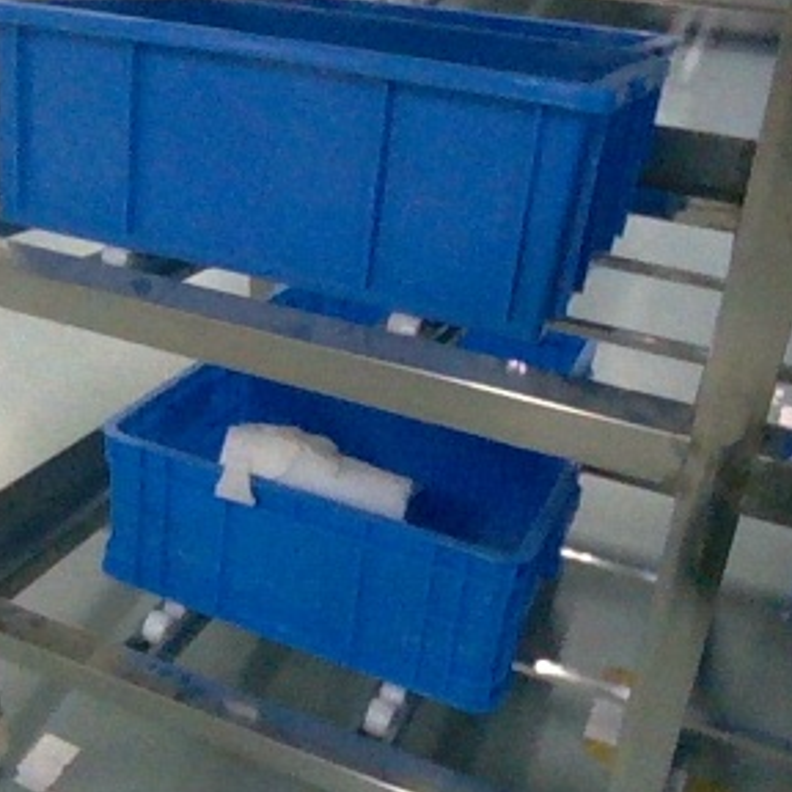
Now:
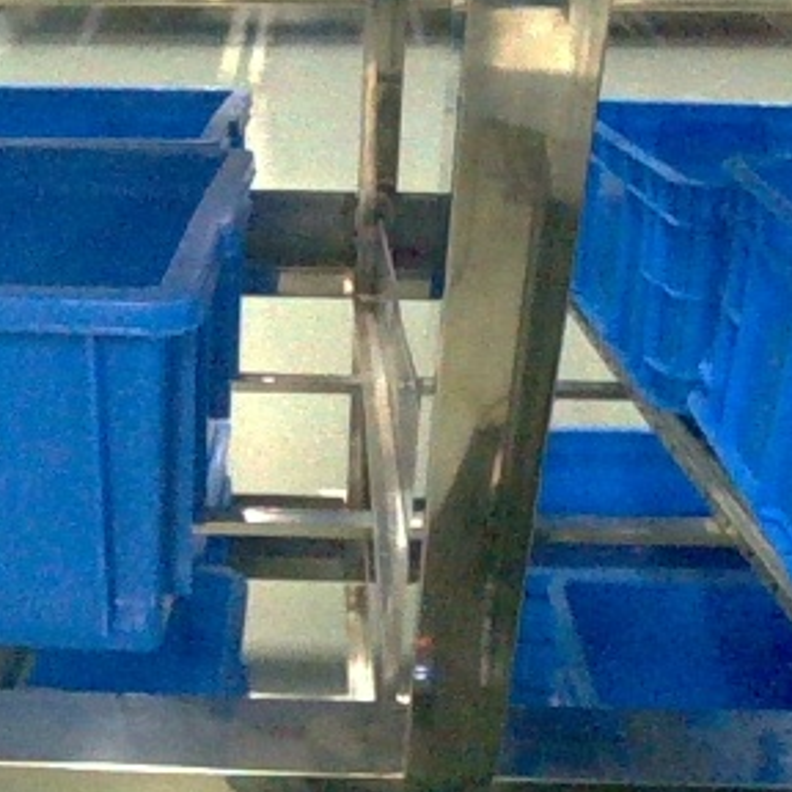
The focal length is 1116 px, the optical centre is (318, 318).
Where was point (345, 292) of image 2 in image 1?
[730, 226]
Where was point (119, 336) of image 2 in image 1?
[558, 108]
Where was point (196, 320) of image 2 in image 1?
[609, 110]
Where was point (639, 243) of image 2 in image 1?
out of view
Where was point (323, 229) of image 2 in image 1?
[722, 168]
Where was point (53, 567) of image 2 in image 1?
[480, 266]
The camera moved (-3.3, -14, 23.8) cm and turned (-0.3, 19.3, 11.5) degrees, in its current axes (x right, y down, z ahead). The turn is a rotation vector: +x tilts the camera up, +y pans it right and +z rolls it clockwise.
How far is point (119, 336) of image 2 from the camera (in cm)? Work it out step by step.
Same point in image 1: (558, 108)
Lens distortion: small
With the camera's turn undone = (558, 108) rotated by (0.3, -19.3, -11.5) degrees = (133, 98)
Shift in y = 98 − 336 = -238 px
Pixels from centre = 98 − 318 = -220 px
Depth = (focal length × move down − pixels from centre × move ahead) / shift = (1116 × (-14) − (-220) × 23.8) / (-238) = (-15624 − (-5236)) / (-238) = -10388 / (-238) = 43.6 cm
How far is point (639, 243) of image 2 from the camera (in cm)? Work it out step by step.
Same point in image 1: out of view, so can't triangulate
Estimated depth ≈ 81.8 cm
